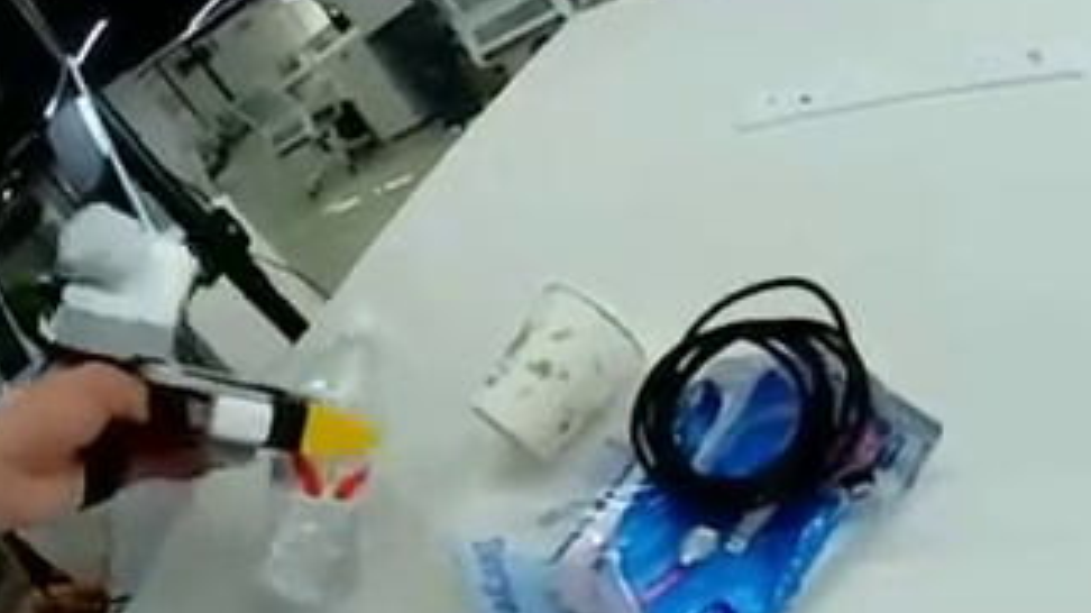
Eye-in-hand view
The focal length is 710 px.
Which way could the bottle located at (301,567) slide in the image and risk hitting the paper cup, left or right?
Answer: right
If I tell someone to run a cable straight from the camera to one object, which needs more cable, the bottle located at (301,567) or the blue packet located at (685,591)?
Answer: the bottle
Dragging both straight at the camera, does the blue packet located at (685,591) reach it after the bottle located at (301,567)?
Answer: no
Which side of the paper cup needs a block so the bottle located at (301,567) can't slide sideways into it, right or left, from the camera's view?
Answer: left
